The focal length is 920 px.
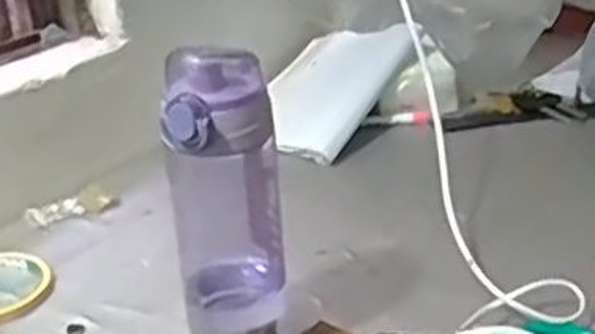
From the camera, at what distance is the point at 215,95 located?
0.55 metres

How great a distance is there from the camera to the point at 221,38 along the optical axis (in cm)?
102.9

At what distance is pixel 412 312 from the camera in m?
0.67

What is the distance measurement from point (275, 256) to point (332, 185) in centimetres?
21.7

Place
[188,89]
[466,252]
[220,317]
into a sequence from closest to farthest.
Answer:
[188,89], [220,317], [466,252]

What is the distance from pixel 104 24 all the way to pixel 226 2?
0.16 meters

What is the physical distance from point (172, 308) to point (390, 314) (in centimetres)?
16.2

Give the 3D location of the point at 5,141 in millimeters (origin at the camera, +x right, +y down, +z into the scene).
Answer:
(-252, -23, 820)

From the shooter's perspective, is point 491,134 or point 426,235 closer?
point 426,235

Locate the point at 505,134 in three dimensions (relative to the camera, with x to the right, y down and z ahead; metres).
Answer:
(0.210, -0.033, 0.914)

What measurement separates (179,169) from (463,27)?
563mm

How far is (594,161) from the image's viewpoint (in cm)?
87.9

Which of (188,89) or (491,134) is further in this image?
(491,134)

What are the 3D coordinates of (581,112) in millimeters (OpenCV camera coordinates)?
(305, -59, 967)

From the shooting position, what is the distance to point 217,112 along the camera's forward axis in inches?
21.49

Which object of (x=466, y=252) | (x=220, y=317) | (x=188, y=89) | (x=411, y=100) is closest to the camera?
(x=188, y=89)

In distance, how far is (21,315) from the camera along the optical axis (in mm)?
718

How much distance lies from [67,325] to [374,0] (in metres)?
0.56

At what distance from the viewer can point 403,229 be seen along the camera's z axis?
76.4 centimetres

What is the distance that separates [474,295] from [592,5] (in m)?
0.60

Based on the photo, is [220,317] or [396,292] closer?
[220,317]

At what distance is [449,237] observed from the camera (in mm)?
711

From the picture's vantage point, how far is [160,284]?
0.73 m
